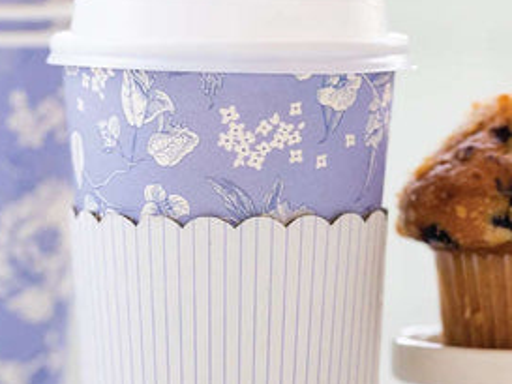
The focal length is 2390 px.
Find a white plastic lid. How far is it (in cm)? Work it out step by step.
Pixel: (229, 29)
Edges: (53, 36), (406, 40)
Apparent span = sqrt((406 - 53)^2 + (40 - 36)^2) = 353 px
True span ≈ 8.9 cm
Distance from the camera = focal length * true span / apparent span = 2390 * 8.9 / 353 = 60.3 cm
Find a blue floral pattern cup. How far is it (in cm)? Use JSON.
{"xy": [231, 180], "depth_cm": 60.8}
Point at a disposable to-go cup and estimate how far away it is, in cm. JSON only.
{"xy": [231, 280], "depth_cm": 61.2}
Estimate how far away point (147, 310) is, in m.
0.619
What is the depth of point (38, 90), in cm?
70.1
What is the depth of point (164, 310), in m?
0.616
